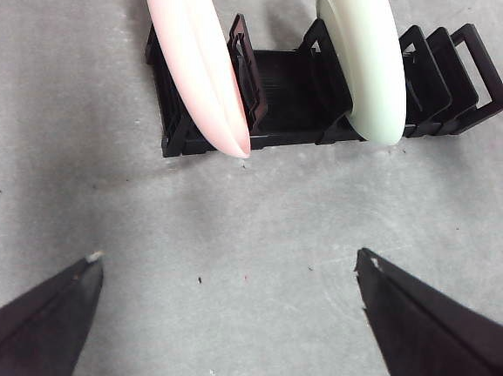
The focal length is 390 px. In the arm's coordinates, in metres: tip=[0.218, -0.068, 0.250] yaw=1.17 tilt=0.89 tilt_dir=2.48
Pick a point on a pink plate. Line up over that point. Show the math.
Pink plate: at (197, 54)
Spot straight below the gripper: (148, 335)
Offset right in the picture ≈ -0.001 m
Offset up in the picture ≈ 0.147 m
Picture right, in the arm's axes = (cos(yaw), sin(yaw)) = (cos(1.17), sin(1.17)) = (0.390, 0.921)
Picture up, in the arm's axes = (-sin(yaw), cos(yaw)) = (-0.921, 0.390)
Move = offset right × picture right + offset up × picture up = -0.001 × (0.390, 0.921) + 0.147 × (-0.921, 0.390) = (-0.136, 0.056) m
Target = tip + move = (0.218, -0.068) + (-0.136, 0.056) = (0.082, -0.012) m
Length of the move = √((-0.136)² + 0.056²) = 0.147 m
Lined up before moving (within 0.02 m)? 0.147 ≥ 0.02, so no
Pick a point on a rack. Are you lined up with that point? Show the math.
Rack: at (295, 88)
Spot straight below the gripper: (148, 335)
Offset right in the picture ≈ 0.140 m
Offset up in the picture ≈ 0.262 m
Picture right, in the arm's axes = (cos(yaw), sin(yaw)) = (cos(1.17), sin(1.17)) = (0.390, 0.921)
Picture up, in the arm's axes = (-sin(yaw), cos(yaw)) = (-0.921, 0.390)
Move = offset right × picture right + offset up × picture up = 0.140 × (0.390, 0.921) + 0.262 × (-0.921, 0.390) = (-0.187, 0.231) m
Target = tip + move = (0.218, -0.068) + (-0.187, 0.231) = (0.031, 0.163) m
Length of the move = √((-0.187)² + 0.231²) = 0.297 m
Lined up (within 0.02 m)? 0.297 ≥ 0.02, so no
